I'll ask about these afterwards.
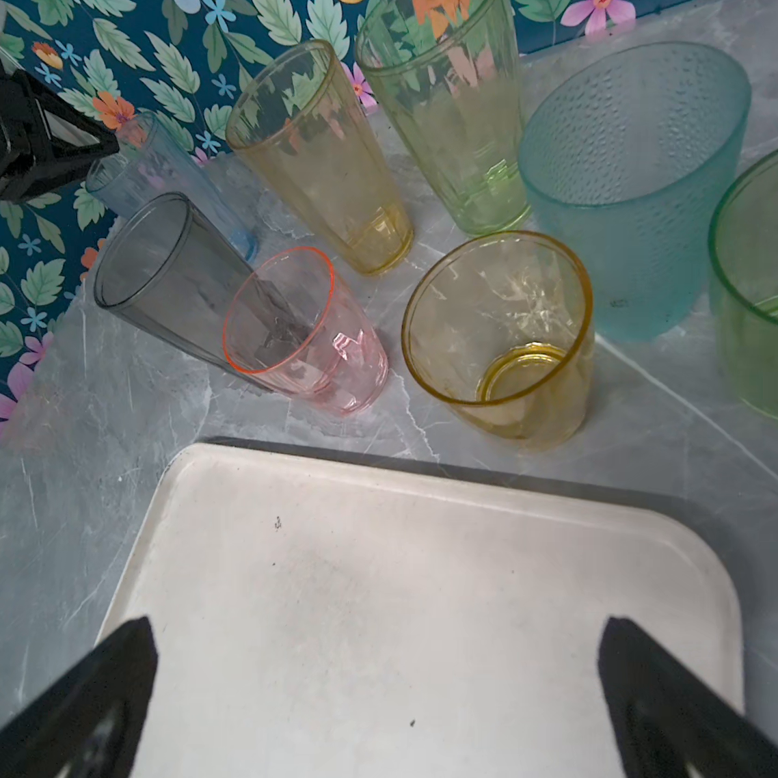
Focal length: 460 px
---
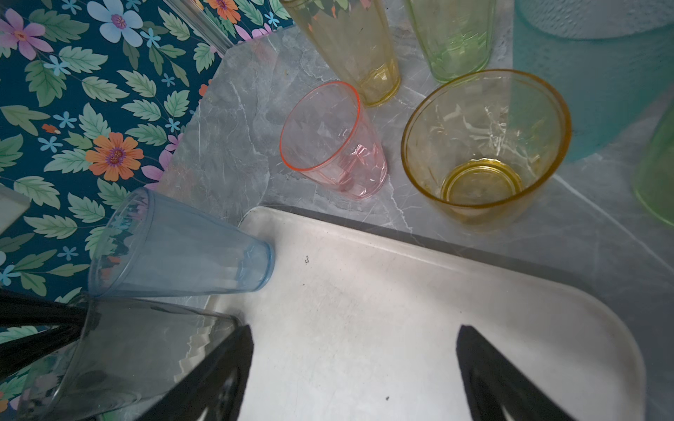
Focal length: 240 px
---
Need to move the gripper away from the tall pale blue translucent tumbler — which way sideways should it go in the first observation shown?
Left
